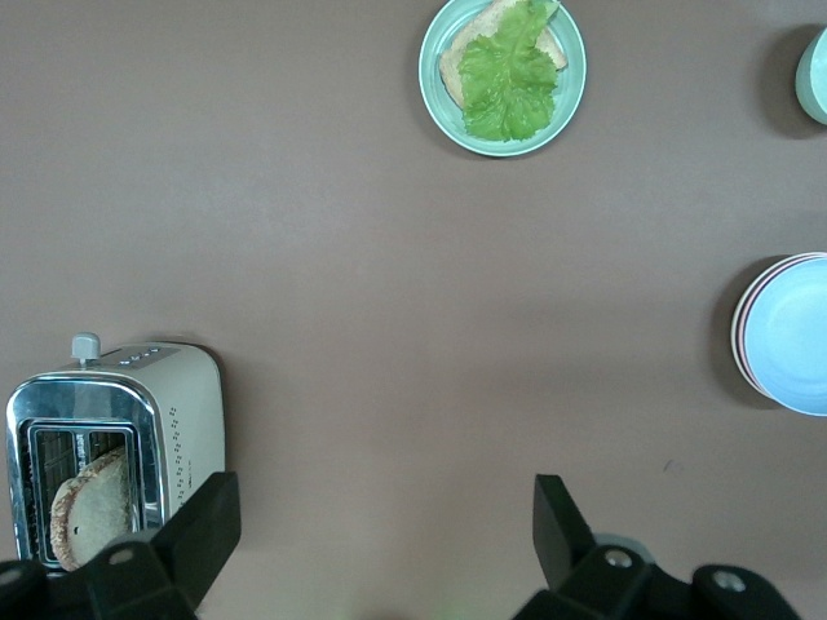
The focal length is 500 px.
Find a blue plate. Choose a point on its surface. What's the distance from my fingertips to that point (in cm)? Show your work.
Where the fingertips would meet: at (386, 504), depth ≈ 16.4 cm
Blue plate: at (791, 333), depth ≈ 64.0 cm
Forward = object depth − fingertip depth = 64.0 − 16.4 = 47.6 cm
Right of the fingertips ≈ 49.3 cm
Down from the fingertips ≈ -3.9 cm
Straight-line distance = √(forward² + right² + down²) = √(47.6² + 49.3² + (-3.9)²) = 68.6 cm
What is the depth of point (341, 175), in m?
0.621
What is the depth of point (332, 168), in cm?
61.9
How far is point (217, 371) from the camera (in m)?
0.641
